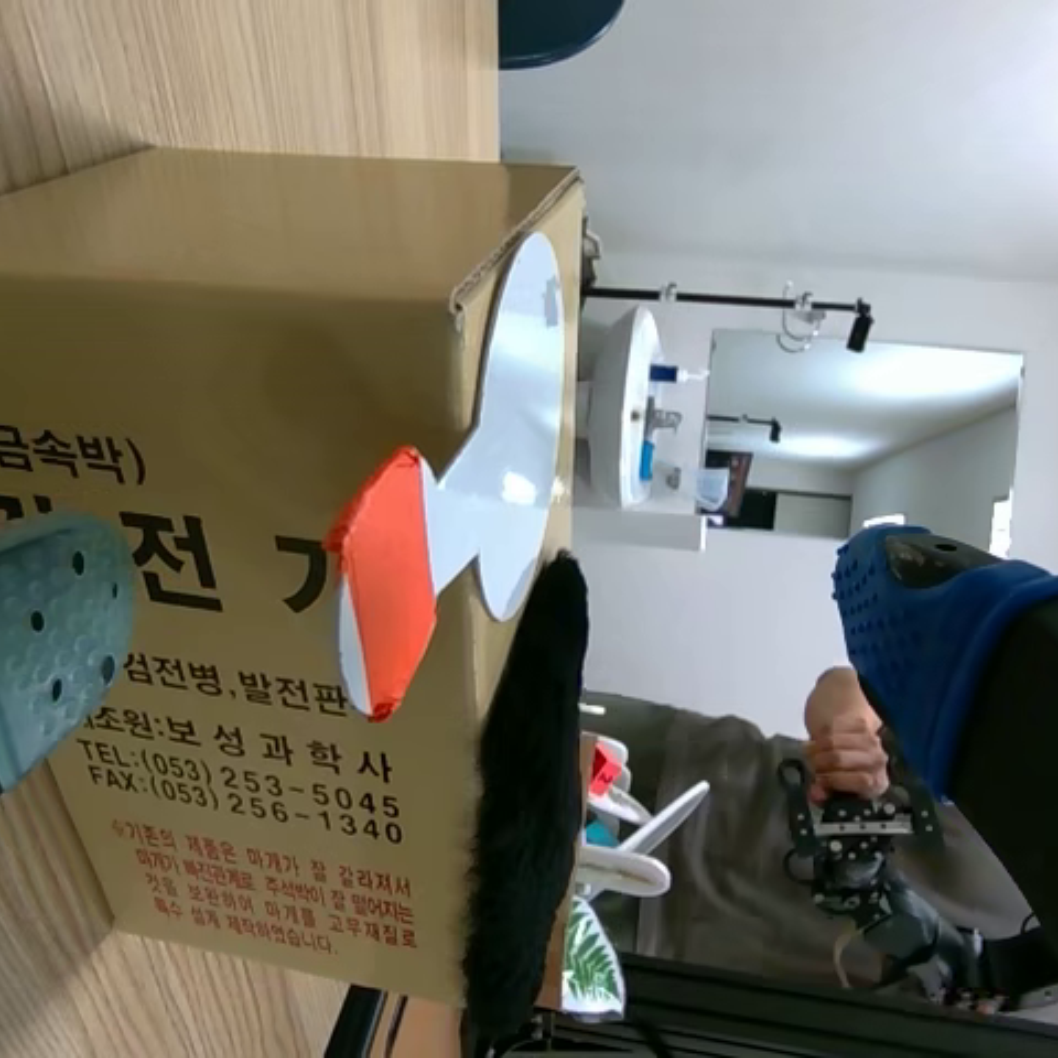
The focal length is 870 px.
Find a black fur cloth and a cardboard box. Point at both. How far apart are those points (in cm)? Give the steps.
Black fur cloth: at (530, 754), depth ~ 17.0 cm
Cardboard box: at (177, 342), depth ~ 12.5 cm
Difference across the image ~ 8.7 cm
Depth difference = 17.0 - 12.5 = 4.5 cm
Total distance = sqrt(difference across the image**2 + depth difference**2) = sqrt(8.7**2 + 4.5**2) = 9.8 cm
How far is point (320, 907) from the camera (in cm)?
19.5
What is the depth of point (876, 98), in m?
1.730
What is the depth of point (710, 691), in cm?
266.3
